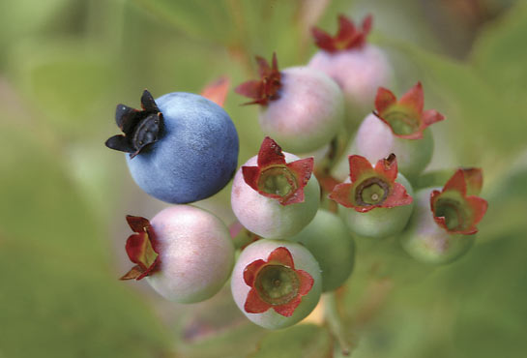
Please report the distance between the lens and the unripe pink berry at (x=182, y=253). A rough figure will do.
Around 11cm.
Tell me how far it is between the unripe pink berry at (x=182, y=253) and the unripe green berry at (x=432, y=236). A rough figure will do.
~3cm
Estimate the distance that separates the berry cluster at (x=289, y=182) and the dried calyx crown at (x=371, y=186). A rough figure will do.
Looks like 1cm.
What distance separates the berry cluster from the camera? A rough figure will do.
Depth: 11cm.
